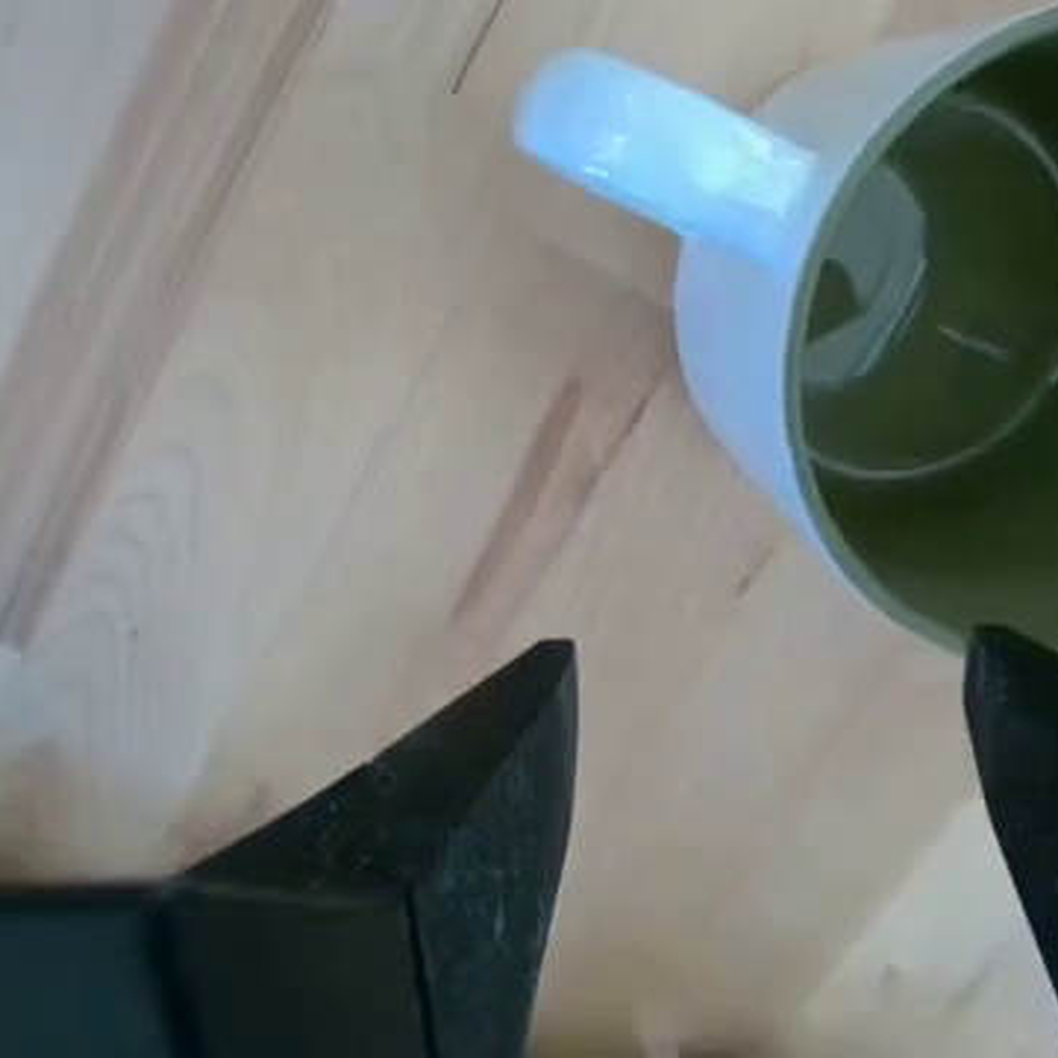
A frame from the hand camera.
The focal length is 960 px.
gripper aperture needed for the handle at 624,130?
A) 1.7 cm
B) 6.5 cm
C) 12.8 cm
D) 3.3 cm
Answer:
A
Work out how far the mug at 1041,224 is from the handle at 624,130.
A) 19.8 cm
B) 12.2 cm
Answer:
B
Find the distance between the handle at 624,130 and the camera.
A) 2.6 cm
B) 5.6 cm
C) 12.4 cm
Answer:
C
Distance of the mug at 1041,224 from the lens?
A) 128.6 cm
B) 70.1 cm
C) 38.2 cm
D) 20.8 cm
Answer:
D
